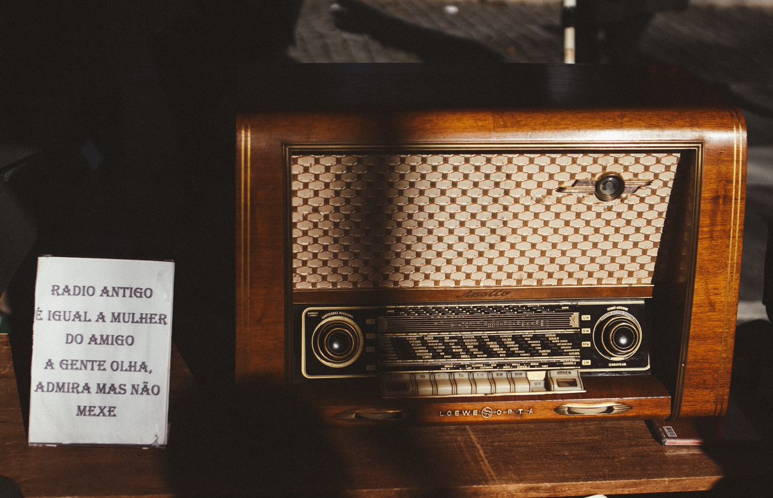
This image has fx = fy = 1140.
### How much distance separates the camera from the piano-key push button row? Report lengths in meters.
The piano-key push button row sits about 1.25 m away.

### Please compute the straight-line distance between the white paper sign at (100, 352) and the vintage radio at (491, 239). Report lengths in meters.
The distance is about 0.44 m.

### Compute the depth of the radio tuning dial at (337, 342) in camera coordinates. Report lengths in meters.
I'd say 1.26 m.

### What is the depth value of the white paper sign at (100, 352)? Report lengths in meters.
Maybe 1.23 m.

